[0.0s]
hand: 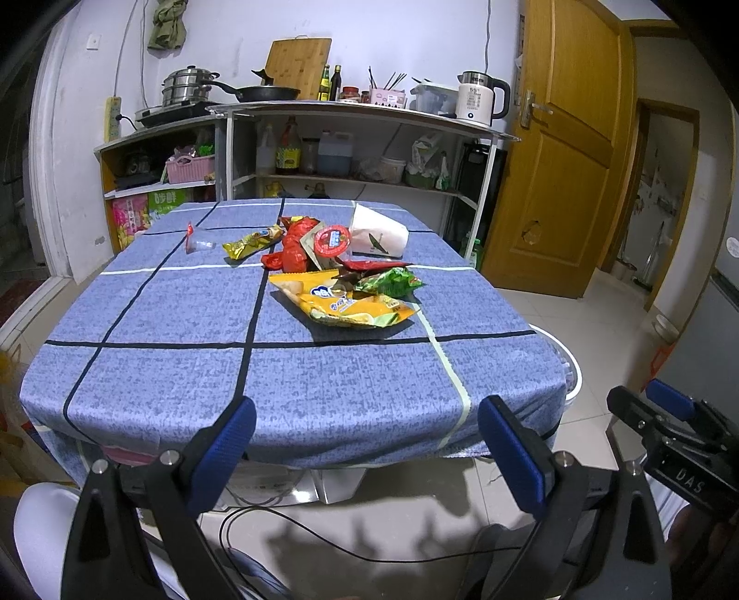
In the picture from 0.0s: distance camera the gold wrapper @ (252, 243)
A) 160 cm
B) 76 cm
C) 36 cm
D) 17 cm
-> C) 36 cm
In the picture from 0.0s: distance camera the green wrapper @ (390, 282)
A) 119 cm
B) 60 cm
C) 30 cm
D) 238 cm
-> C) 30 cm
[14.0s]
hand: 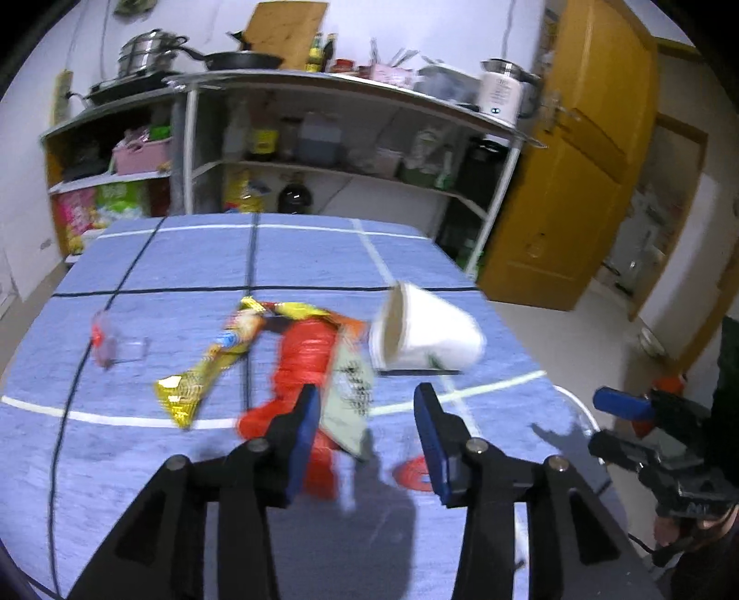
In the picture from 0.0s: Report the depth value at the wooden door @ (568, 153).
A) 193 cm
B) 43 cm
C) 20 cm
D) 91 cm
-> D) 91 cm
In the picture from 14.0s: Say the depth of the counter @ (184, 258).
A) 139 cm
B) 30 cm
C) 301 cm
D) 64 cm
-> B) 30 cm
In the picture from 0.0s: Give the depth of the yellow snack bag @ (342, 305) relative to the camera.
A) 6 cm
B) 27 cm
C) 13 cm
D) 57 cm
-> B) 27 cm
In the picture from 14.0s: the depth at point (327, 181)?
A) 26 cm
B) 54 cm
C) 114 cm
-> C) 114 cm
